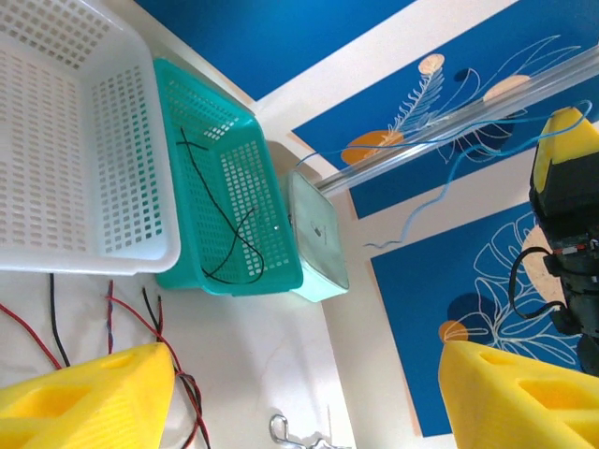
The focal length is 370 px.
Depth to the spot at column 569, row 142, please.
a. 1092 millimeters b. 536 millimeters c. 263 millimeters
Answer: c.
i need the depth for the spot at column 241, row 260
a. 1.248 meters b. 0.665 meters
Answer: b.
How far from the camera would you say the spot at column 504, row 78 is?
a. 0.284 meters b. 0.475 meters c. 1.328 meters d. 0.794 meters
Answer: d.
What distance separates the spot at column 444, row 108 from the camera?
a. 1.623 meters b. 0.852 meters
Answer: b.
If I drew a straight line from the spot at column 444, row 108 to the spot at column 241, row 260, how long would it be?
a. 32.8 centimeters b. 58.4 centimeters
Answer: b.
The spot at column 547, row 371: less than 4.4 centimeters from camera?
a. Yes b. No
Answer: b.
